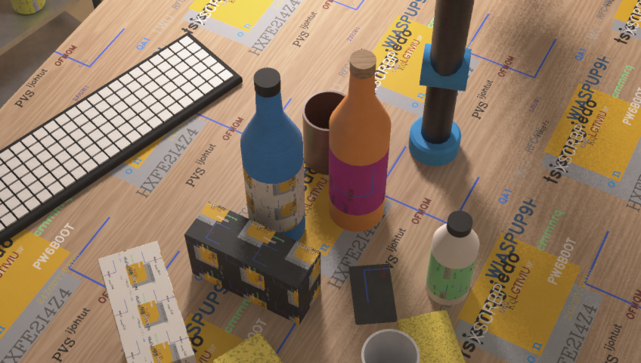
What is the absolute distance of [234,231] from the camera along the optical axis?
1.227 meters

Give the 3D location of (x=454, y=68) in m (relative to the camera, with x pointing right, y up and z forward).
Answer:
(0.169, 0.142, 1.242)

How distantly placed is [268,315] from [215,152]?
0.907 feet

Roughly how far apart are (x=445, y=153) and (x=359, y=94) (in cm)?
27.5

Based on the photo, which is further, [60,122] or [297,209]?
[60,122]

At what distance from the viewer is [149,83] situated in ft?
4.835

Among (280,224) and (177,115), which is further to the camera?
(177,115)

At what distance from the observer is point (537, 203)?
1366 mm

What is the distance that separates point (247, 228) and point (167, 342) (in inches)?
9.61

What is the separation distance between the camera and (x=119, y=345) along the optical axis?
4.076ft

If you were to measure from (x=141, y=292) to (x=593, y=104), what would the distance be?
762 mm

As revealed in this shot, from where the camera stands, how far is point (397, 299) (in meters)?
1.279

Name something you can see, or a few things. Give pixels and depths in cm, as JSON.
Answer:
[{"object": "keyboard", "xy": [106, 129], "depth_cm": 142.3}]

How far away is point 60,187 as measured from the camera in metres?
1.364

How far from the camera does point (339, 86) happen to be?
149.1 cm

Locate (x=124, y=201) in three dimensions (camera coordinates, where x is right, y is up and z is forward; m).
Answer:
(-0.272, -0.028, 1.370)

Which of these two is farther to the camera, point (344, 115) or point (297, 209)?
point (297, 209)

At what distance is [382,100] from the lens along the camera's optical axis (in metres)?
1.474
